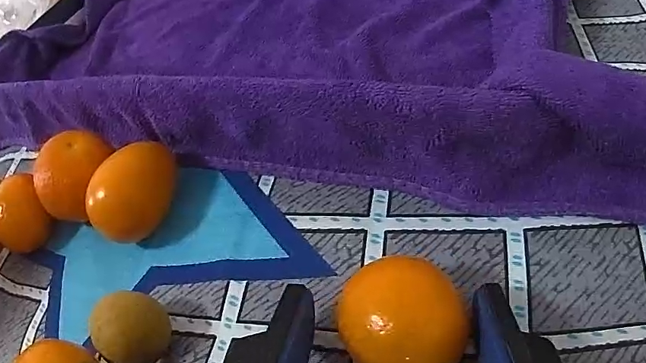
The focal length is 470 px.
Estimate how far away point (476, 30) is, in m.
0.20
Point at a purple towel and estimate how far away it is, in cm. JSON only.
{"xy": [360, 42], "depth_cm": 20.0}
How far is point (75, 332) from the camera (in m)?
0.13
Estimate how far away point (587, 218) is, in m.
0.14
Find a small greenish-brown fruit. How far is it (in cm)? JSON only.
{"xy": [127, 324], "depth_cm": 11.4}
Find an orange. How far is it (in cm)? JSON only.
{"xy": [402, 317], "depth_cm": 10.3}
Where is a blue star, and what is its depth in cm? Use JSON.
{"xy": [224, 231], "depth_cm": 15.4}
